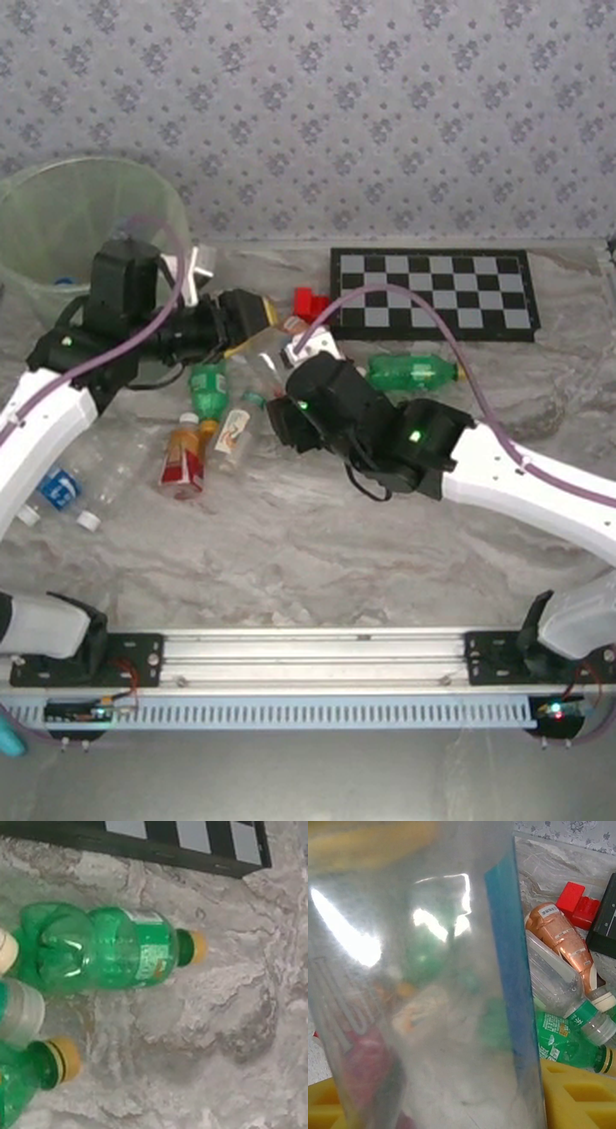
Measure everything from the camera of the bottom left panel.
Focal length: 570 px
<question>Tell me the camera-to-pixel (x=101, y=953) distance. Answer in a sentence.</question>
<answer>The camera is separated from pixel (x=101, y=953) by 39.4 cm.</answer>
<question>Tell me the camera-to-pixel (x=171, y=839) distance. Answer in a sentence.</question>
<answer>The camera is separated from pixel (x=171, y=839) by 49.4 cm.</answer>
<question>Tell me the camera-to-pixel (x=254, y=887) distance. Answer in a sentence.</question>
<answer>The camera is separated from pixel (x=254, y=887) by 64.3 cm.</answer>
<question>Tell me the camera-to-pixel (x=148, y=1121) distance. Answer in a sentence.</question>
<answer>The camera is separated from pixel (x=148, y=1121) by 46.4 cm.</answer>
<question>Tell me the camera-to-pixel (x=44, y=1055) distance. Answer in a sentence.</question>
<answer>The camera is separated from pixel (x=44, y=1055) by 36.7 cm.</answer>
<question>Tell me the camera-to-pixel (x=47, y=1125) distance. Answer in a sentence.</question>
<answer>The camera is separated from pixel (x=47, y=1125) by 40.4 cm.</answer>
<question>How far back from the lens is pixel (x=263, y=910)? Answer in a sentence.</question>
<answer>From the lens, pixel (x=263, y=910) is about 64.6 cm away.</answer>
